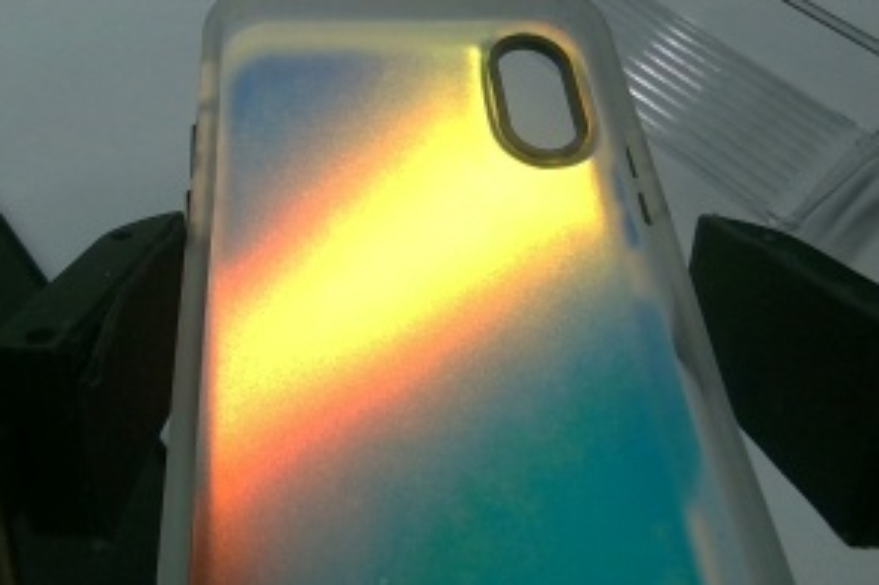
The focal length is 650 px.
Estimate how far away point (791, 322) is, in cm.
7.6
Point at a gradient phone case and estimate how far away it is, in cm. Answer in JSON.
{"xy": [455, 438], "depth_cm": 7.6}
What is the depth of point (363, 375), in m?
0.080
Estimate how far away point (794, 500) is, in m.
0.180
